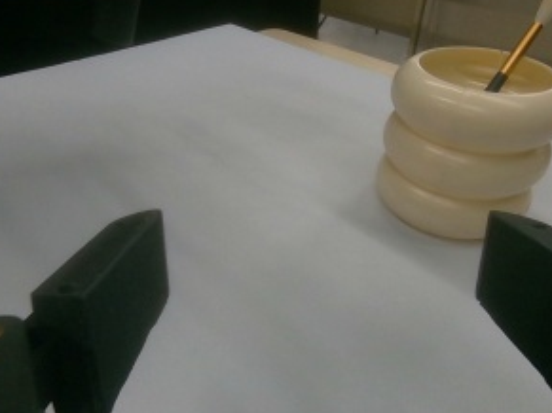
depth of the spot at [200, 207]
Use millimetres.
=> approx. 293 mm
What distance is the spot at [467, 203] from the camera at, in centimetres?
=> approx. 24.7 cm
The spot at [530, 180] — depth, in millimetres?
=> approx. 237 mm
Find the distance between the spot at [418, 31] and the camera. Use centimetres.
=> approx. 142.8 cm
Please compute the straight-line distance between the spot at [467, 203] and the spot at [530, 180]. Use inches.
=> approx. 1.4 in
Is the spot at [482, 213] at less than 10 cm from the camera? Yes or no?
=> no
